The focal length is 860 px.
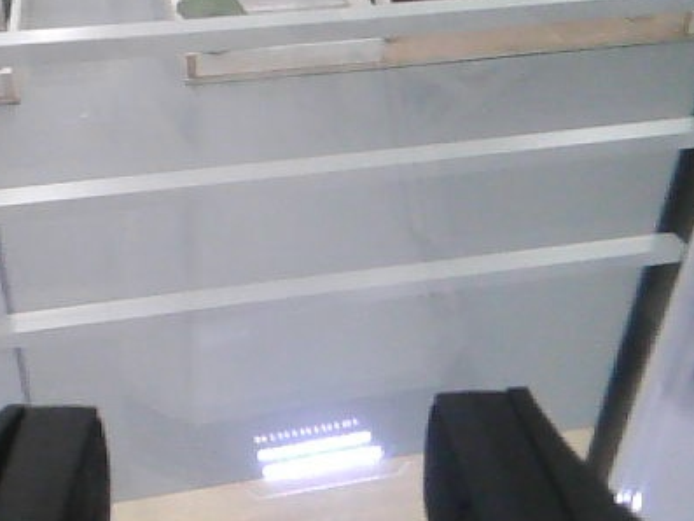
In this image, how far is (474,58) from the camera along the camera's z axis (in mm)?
363

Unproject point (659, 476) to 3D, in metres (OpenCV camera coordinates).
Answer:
(0.184, 0.128, 0.539)

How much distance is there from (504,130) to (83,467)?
0.304 metres

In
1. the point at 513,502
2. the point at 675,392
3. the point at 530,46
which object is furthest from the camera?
the point at 675,392

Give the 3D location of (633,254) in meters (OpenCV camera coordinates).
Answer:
(0.138, -0.003, 0.433)

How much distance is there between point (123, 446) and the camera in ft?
1.448

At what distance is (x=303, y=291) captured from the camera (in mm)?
402

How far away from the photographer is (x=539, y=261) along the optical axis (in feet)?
1.374

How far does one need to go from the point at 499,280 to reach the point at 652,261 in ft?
0.266

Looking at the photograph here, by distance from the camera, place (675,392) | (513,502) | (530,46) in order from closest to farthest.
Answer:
(513,502), (530,46), (675,392)

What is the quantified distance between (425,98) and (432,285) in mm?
88

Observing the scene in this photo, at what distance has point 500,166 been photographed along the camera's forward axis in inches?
15.18

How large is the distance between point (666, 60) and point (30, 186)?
285mm

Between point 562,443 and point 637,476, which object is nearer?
point 562,443

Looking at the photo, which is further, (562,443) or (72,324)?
(72,324)

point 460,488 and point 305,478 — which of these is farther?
point 305,478

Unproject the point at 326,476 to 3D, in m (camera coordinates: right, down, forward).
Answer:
(-0.011, 0.117, 0.472)

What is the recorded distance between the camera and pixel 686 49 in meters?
0.389

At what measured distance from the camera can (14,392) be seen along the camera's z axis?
38.2cm

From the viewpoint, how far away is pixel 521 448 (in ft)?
0.345

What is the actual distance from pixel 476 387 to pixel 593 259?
89 mm

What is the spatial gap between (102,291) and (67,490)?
0.318 metres

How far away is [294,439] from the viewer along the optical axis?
0.431m
